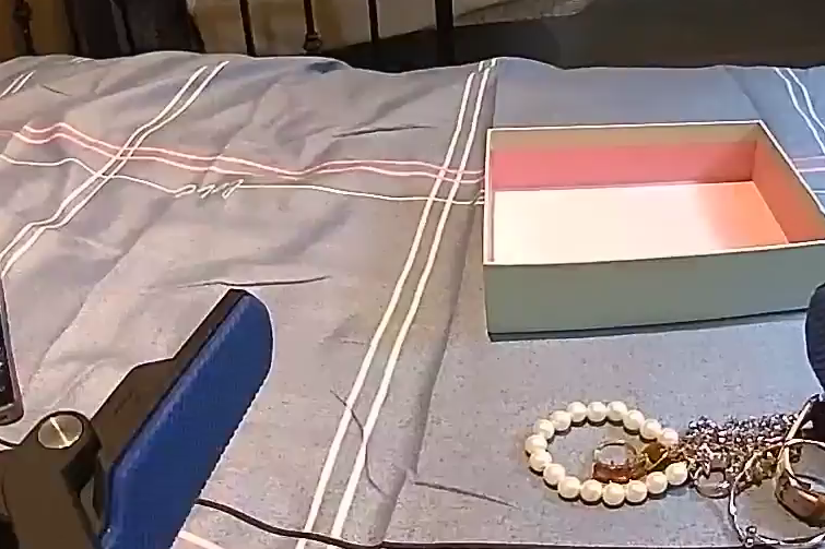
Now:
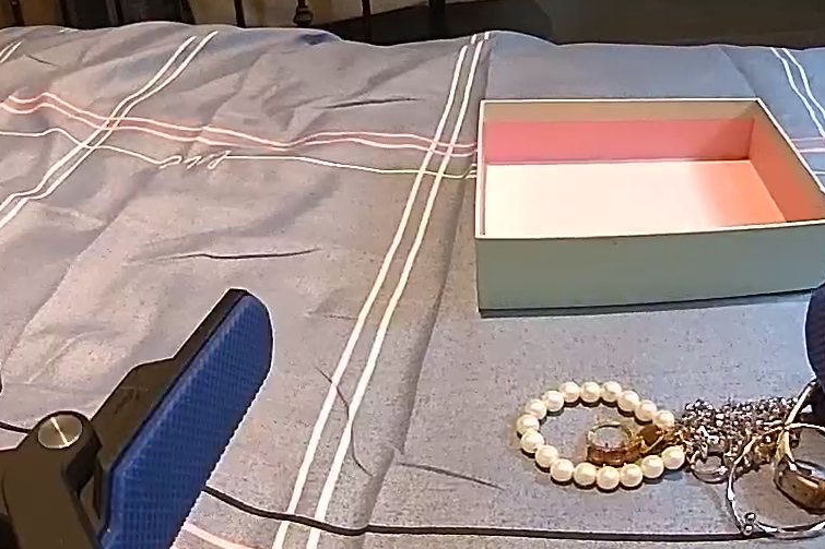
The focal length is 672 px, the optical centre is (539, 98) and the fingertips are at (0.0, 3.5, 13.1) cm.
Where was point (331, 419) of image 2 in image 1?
[346, 441]
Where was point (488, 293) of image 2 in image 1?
[498, 317]
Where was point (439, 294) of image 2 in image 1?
[450, 319]
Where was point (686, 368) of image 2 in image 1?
[691, 387]
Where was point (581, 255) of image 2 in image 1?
[588, 279]
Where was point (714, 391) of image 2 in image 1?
[717, 409]
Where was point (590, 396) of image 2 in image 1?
[596, 416]
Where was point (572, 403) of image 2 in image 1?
[579, 423]
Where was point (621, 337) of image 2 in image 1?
[627, 358]
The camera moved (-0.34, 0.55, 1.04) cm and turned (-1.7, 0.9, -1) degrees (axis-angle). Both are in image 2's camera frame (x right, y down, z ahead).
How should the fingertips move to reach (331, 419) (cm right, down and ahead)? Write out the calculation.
Match in image 1: (346, 441)
Lens distortion: too large to triangulate
Depth: about 27.0 cm
Right of the camera: about -9.4 cm
Down from the camera: about 14.6 cm
From the fingertips = (right, down, depth) - fingertips = (-9.4, 14.6, 27.0) - (0.0, 3.5, 13.1) = (-9.4, 11.1, 13.9) cm
Would closing now pinch that exact spot? no
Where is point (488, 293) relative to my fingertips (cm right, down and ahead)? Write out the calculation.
Match in image 1: (498, 317)
Lens distortion: small
Corrected for the turn = (498, 317) rotated by (1.7, -0.9, 1) degrees = (484, 295)
Disparity in x = 484 - 488 = -4 px, too small to triangulate
Depth: about 33.9 cm
Right of the camera: about -2.6 cm
Down from the camera: about 10.1 cm
From the fingertips = (right, down, depth) - fingertips = (-2.6, 10.1, 33.9) - (0.0, 3.5, 13.1) = (-2.6, 6.6, 20.8) cm
Would closing now pinch that exact spot? no
